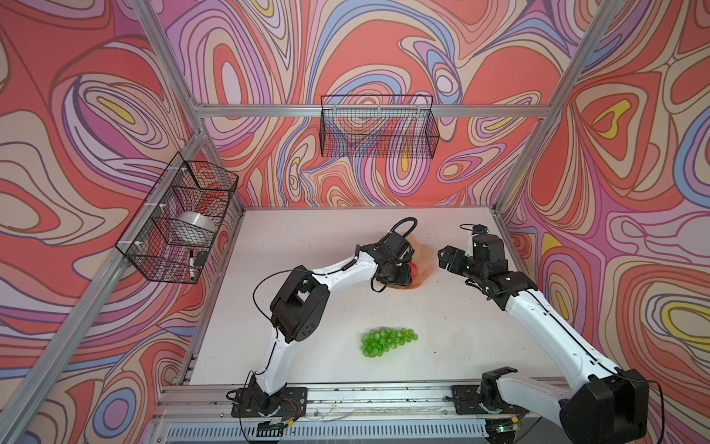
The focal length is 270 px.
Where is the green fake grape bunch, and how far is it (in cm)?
(377, 342), 80.9 cm
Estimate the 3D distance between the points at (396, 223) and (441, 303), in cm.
37.3
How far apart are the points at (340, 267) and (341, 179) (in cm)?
65.6
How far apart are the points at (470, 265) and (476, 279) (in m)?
0.046
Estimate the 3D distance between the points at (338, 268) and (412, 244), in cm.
53.2
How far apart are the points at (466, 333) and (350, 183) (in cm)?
73.3
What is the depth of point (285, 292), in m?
0.552
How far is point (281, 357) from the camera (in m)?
0.580
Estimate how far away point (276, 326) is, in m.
0.563
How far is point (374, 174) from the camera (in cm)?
115.9
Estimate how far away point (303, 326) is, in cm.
51.9
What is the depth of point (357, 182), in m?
1.183
